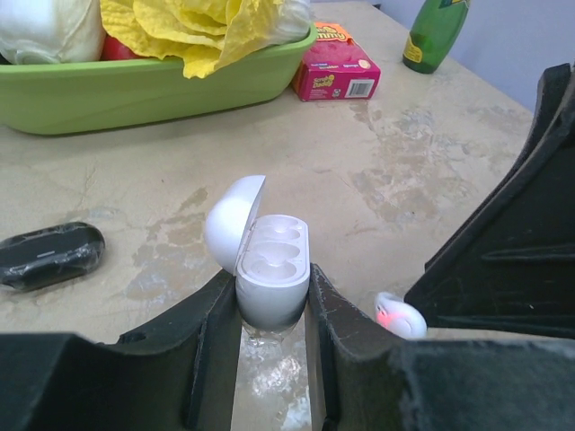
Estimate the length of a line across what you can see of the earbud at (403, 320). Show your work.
Actual size ≈ 2.0 cm
Endpoints: (376, 302), (425, 334)
Size in the image = √((425 − 376)² + (334 − 302)²) = 59 px
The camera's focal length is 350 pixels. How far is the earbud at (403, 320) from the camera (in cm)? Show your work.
Depth = focal length × actual size ÷ size in the image = 350 × 2.0 ÷ 59 = 11.9 cm
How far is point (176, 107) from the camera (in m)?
0.348
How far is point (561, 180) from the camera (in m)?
0.103
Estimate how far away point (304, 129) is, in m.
0.402
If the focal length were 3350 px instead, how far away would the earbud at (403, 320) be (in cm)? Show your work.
Depth = focal length × actual size ÷ size in the image = 3350 × 2.0 ÷ 59 = 113.6 cm
